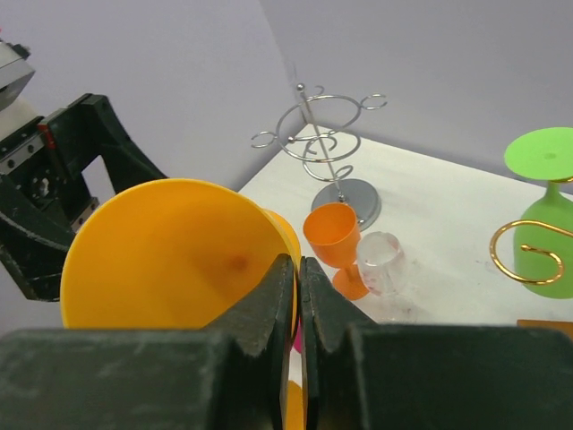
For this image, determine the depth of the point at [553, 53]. Roughly 0.532 m from the viewpoint.
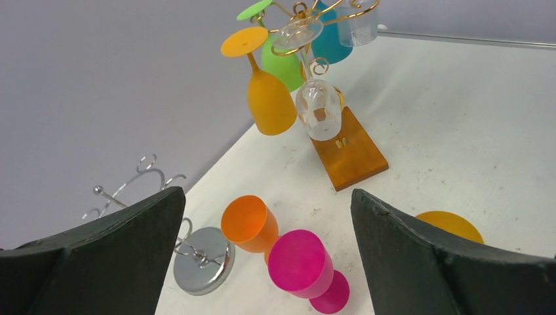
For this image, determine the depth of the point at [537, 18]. Roughly 0.645 m from the viewpoint.
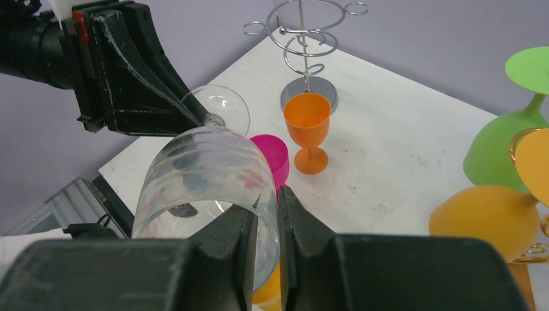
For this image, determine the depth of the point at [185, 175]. Roughly 0.128 m from the viewpoint.
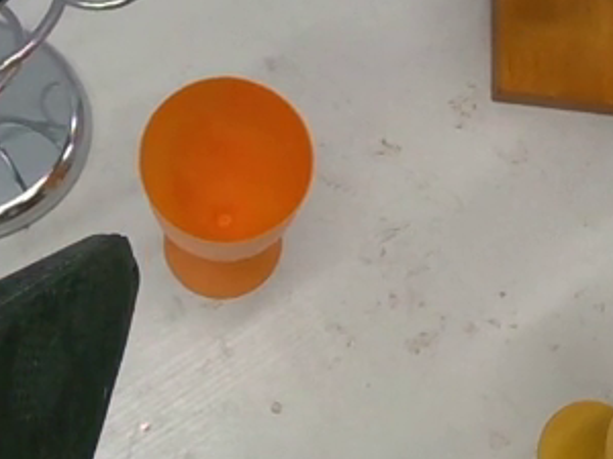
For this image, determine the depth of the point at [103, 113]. Roughly 0.602 m from the viewpoint.
